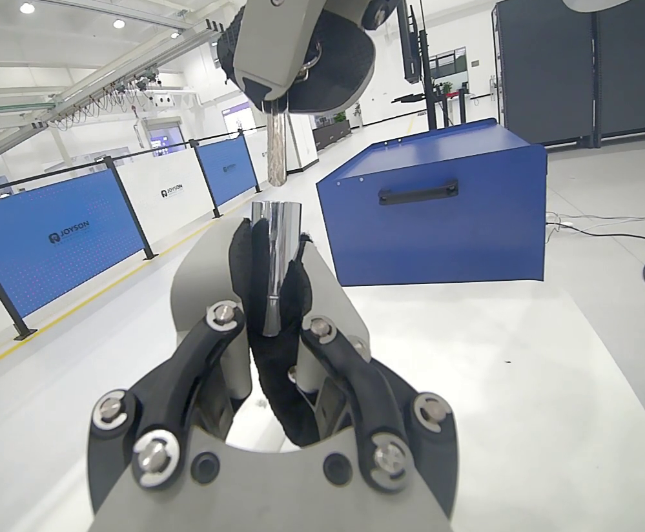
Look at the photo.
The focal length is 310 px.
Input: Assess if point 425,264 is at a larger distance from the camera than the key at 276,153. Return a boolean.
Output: true
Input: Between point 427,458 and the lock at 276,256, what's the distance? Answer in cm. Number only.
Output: 7.4
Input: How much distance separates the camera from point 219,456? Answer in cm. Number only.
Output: 6.0
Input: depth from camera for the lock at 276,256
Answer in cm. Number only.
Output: 11.4
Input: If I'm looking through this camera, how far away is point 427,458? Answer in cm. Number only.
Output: 6.9
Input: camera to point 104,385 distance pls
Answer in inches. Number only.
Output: 58.3
